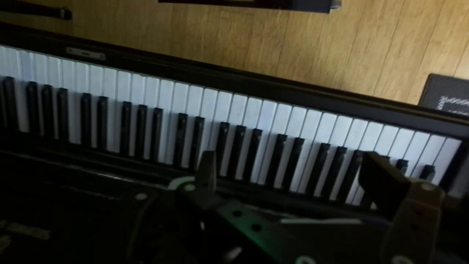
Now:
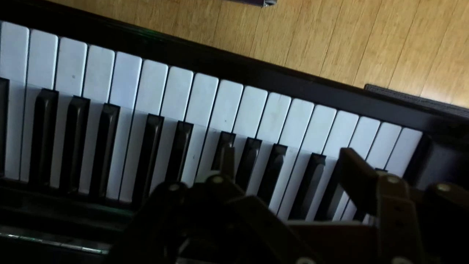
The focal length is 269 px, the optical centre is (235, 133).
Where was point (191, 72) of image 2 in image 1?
[305, 110]
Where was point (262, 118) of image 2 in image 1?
[348, 134]
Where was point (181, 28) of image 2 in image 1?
[255, 36]
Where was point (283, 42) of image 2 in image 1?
[347, 40]
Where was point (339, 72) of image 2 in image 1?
[401, 64]
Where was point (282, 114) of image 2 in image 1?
[361, 131]
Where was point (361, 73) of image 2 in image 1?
[425, 64]
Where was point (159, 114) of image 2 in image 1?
[284, 133]
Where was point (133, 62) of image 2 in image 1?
[272, 106]
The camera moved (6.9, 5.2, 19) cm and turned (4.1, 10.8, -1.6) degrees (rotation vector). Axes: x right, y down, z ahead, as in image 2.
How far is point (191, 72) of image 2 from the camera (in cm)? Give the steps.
In image 1: (305, 110)
Lens distortion: small
With the camera's turn undone = (305, 110) rotated by (-4.1, -10.8, 1.6) degrees = (253, 131)
Disparity in x = 253 - 191 = 62 px
Pixels from centre = 253 - 235 = 18 px
Depth = (focal length * move right - pixels from centre * move ahead) / disparity = (269 * 6.9 - 18 * 19) / 62 = (1856.1 - 342) / 62 = 1514.1 / 62 = 24.4 cm
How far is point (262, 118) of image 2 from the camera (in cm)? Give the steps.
In image 1: (348, 134)
Lens distortion: small
With the camera's turn undone = (348, 134) rotated by (-4.1, -10.8, 1.6) degrees = (292, 155)
Disparity in y = 155 - 118 = 37 px
Pixels from centre = 155 - 133 = 22 px
Depth = (focal length * move down - pixels from centre * move ahead) / disparity = (269 * 5.2 - 22 * 19) / 37 = (1398.8 - 418) / 37 = 980.8 / 37 = 26.5 cm
